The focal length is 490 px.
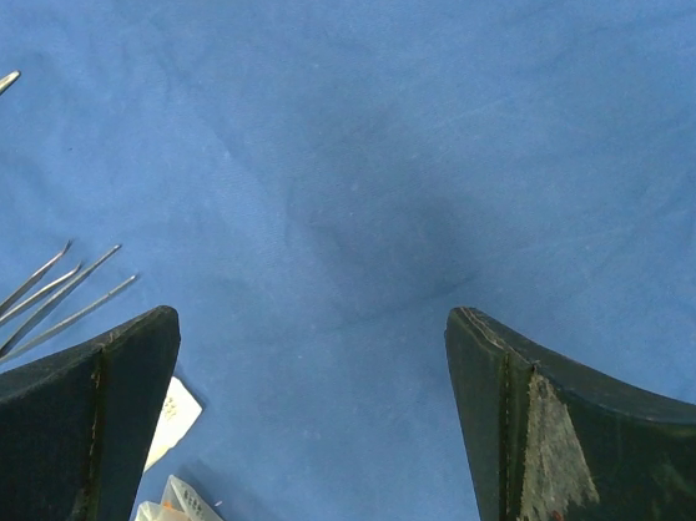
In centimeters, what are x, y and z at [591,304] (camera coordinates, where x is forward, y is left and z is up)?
(22.1, -10.9, -2.0)

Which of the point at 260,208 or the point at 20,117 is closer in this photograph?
the point at 260,208

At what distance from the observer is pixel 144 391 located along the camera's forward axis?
119 millimetres

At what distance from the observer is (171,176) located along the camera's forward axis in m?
0.258

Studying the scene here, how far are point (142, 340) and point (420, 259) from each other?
145 millimetres

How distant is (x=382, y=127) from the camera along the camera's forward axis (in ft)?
0.778

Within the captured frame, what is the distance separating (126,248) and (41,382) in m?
0.195

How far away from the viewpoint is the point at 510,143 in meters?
0.226

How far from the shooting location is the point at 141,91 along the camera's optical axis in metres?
0.260

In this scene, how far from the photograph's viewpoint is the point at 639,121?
21.6cm

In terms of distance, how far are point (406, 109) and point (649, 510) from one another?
0.203 meters

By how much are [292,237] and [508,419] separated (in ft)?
0.538

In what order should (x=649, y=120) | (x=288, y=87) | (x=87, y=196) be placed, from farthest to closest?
1. (x=87, y=196)
2. (x=288, y=87)
3. (x=649, y=120)

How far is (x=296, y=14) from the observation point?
24.4cm

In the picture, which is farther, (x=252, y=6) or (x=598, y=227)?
(x=252, y=6)

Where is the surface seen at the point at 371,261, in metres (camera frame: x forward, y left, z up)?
(0.239, -0.011, 0.000)

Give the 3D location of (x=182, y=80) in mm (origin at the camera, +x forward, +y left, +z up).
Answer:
(256, 87, 95)

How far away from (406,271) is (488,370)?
126mm

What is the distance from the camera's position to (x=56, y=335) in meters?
0.273

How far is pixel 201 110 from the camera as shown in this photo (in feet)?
0.834

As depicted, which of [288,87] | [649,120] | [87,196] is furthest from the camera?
[87,196]

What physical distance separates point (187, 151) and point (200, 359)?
0.110m

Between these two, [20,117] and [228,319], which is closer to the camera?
[228,319]
